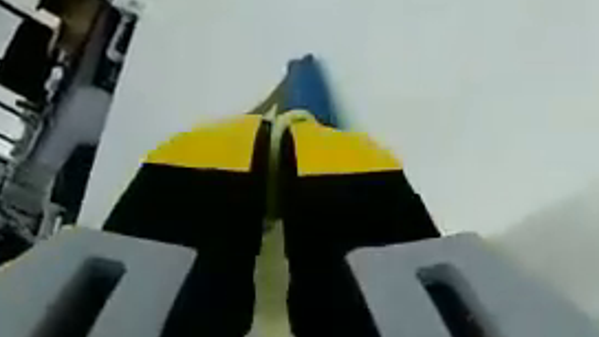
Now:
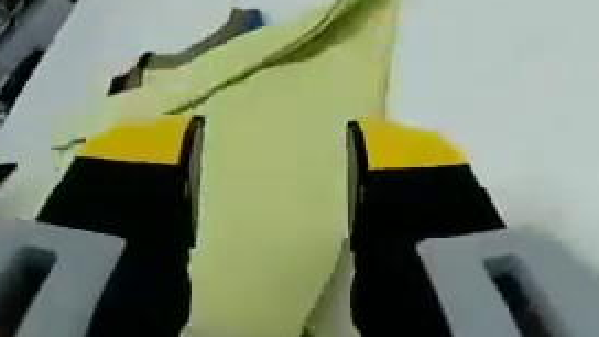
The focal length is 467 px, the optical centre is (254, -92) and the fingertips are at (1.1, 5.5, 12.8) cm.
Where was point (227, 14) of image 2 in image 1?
[285, 68]
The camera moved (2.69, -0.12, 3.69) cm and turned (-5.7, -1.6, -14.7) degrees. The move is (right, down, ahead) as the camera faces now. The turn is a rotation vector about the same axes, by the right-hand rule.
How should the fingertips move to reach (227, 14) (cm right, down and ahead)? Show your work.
Match in image 1: (285, 68)
Lens distortion: small
Corrected for the turn = (285, 68) rotated by (5.7, 1.6, 14.7) degrees = (262, 22)
Parallax in x = 262 - 227 = 35 px
Pixels from centre = 262 - 254 = 8 px
Depth = (focal length * move right - pixels from centre * move ahead) / parallax = (467 * 2.69 - 8 * 3.69) / 35 = (1256.23 - 29.52) / 35 = 1226.71 / 35 = 35.0 cm
Right of the camera = (x - centre x) * depth / focal length = (227 - 254) * 35.0 / 467 = -2.0 cm
Down from the camera = (y - centre y) * depth / focal length = (14 - (-92)) * 35.0 / 467 = 7.9 cm
From the fingertips = (right, down, depth) - fingertips = (-2.0, 7.9, 35.0) - (1.1, 5.5, 12.8) = (-3.1, 2.4, 22.2) cm
Between the fingers? no
